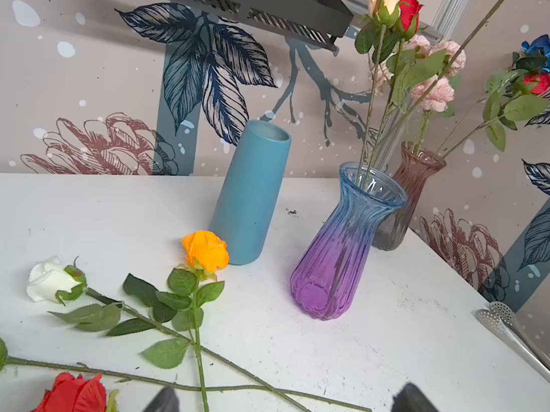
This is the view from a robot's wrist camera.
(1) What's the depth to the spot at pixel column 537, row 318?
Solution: 70.7 centimetres
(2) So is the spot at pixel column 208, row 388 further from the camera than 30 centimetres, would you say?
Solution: Yes
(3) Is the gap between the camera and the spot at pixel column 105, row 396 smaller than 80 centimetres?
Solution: Yes
